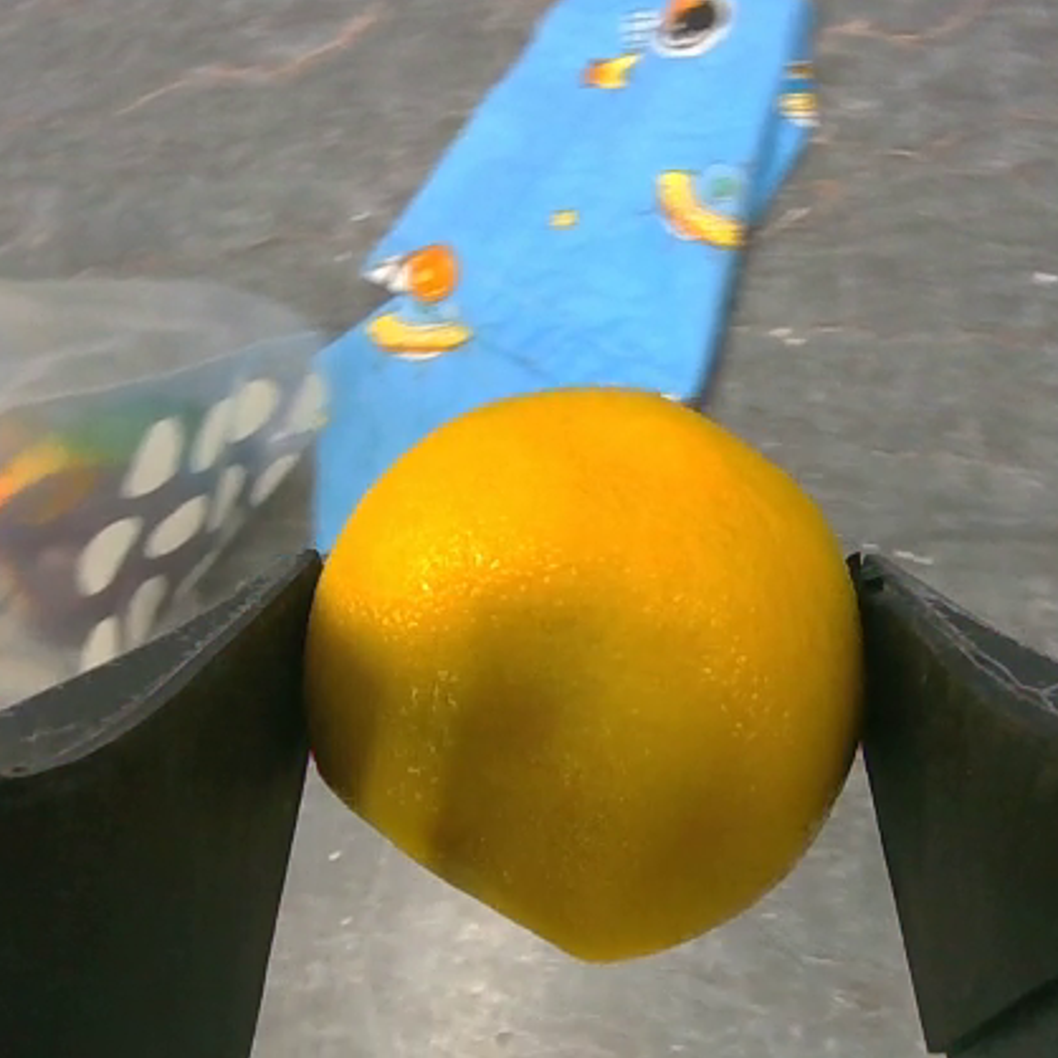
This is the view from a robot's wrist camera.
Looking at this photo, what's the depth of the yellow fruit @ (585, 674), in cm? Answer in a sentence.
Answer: Along the camera's viewing axis, the yellow fruit @ (585, 674) is 11.3 centimetres out.
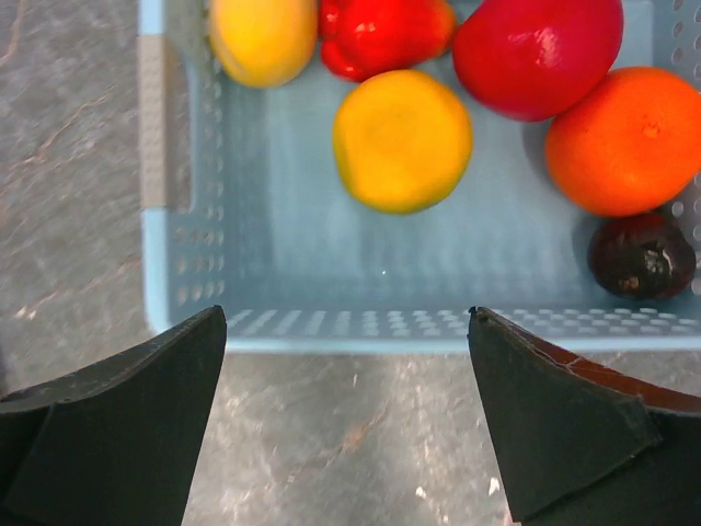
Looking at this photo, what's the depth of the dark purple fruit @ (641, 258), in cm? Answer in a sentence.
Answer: Along the camera's viewing axis, the dark purple fruit @ (641, 258) is 22.7 centimetres out.
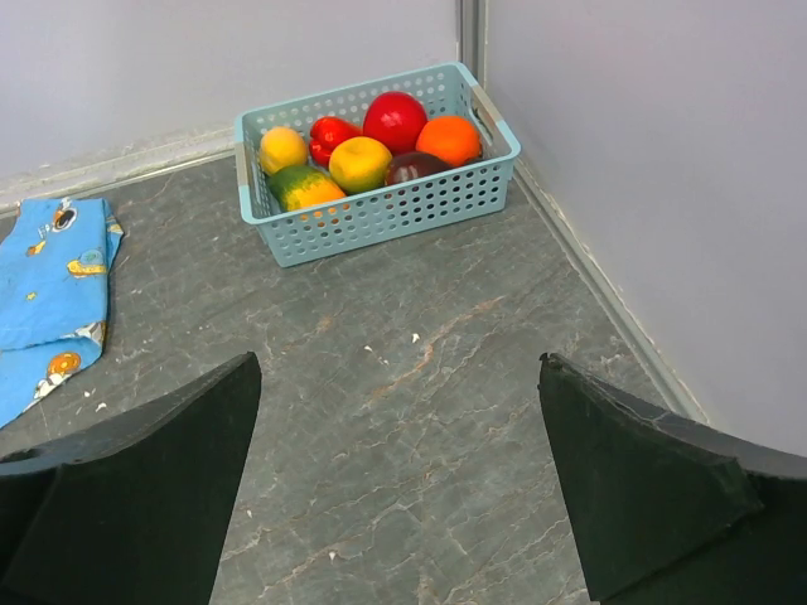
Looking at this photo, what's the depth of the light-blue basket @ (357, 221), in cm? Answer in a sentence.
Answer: Along the camera's viewing axis, the light-blue basket @ (357, 221) is 52.5 centimetres out.
